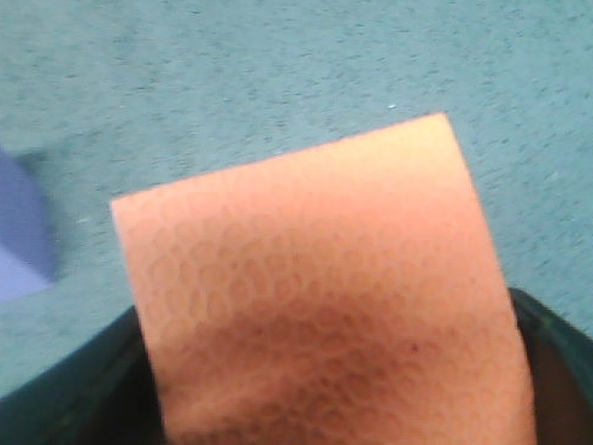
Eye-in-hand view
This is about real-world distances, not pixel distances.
How much is the distance from the spot at pixel <235, 309> to the spot at pixel <142, 10>? No need to be exact. Don't use digits.
Answer: Thirty-three centimetres
Can you see whether the spot at pixel <235, 309> or the spot at pixel <540, 127> is farther from the camera?
Answer: The spot at pixel <540, 127>
distance camera the spot at pixel <195, 197>
No need to be exact. Don't use digits.
Answer: Nine centimetres
From where the camera is, is the spot at pixel <394, 327> the more distant one compared to the spot at pixel <567, 1>? Reply YES or NO.
Answer: NO
What is the distance between the camera and the spot at pixel <470, 273>? No need to be exact. Don't use digits.
Answer: Nine centimetres
For this image, determine the depth of the spot at pixel <142, 10>. No need to be exact. Don't use digits.
Answer: Thirty-eight centimetres
Estimate the real-world distance between the spot at pixel <470, 273> and the spot at pixel <195, 197>. No need to be exact. Don't use digits.
Answer: Five centimetres
